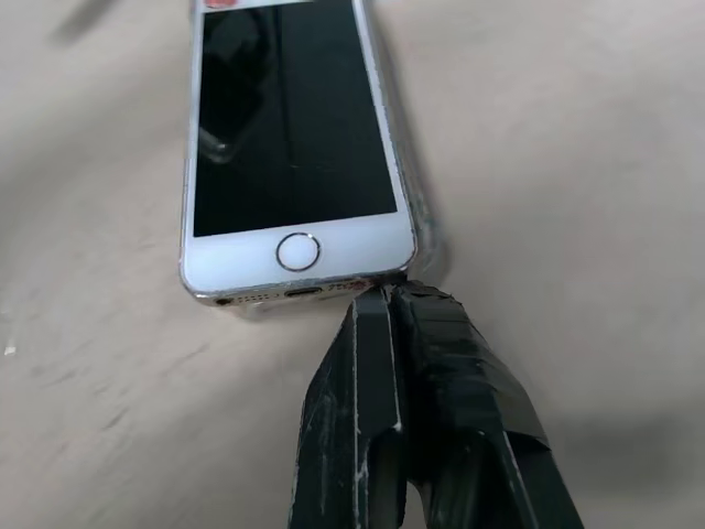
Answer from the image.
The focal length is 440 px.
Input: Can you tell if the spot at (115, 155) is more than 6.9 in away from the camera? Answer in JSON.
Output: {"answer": false}
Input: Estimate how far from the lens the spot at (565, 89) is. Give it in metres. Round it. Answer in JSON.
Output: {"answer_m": 0.13}
